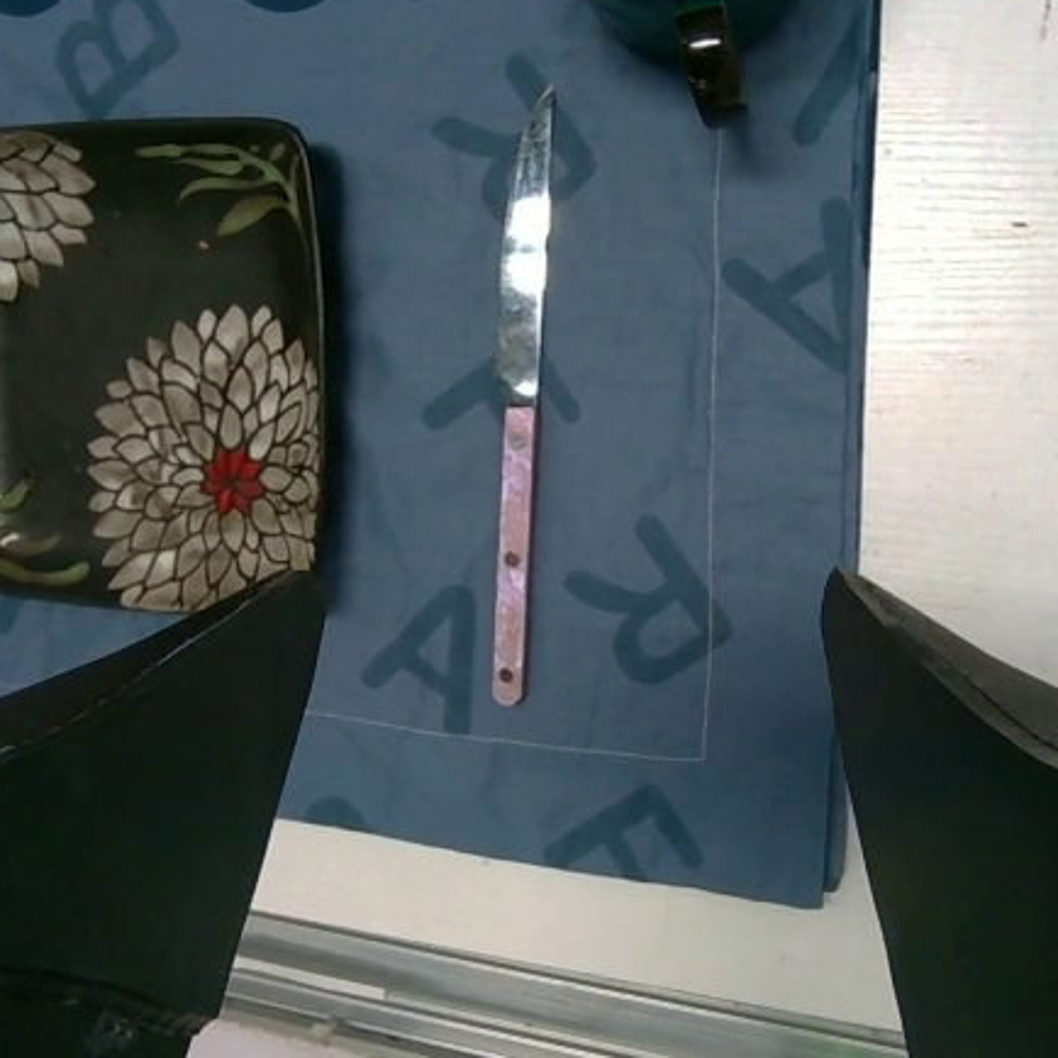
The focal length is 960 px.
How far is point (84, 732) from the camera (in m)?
0.083
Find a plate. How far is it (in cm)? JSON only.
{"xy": [118, 276], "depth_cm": 39.5}
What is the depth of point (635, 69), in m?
0.345
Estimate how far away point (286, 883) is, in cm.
41.3
